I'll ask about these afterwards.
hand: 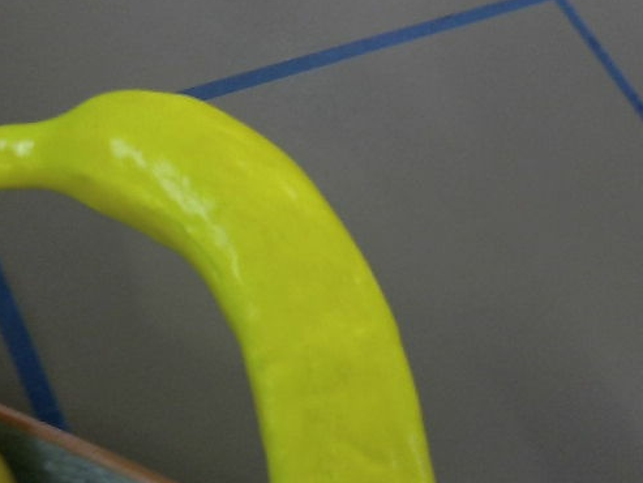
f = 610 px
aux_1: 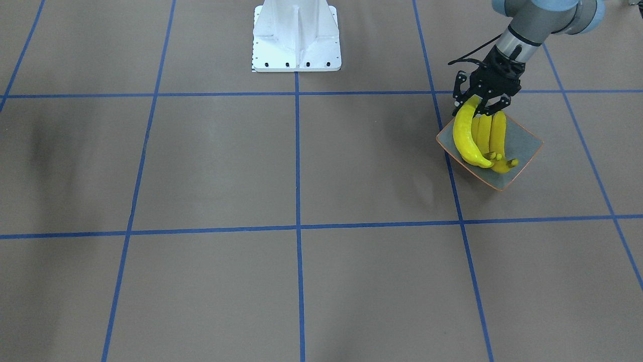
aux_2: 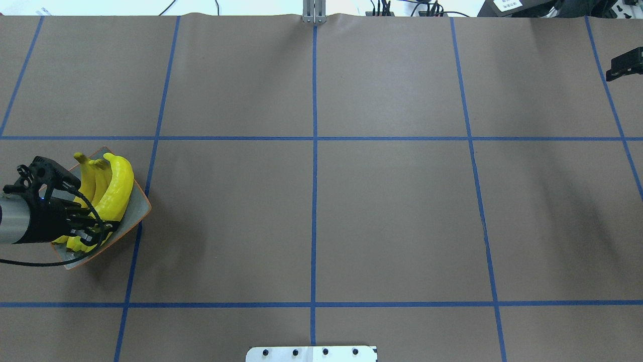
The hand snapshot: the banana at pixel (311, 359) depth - 9.9 centimeters
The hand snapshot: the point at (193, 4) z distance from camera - 33.2 centimeters
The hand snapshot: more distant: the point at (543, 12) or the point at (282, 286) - The point at (543, 12)
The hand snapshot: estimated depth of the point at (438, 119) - 33.4 centimeters
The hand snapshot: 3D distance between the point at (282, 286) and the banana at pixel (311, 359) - 1.3 centimeters
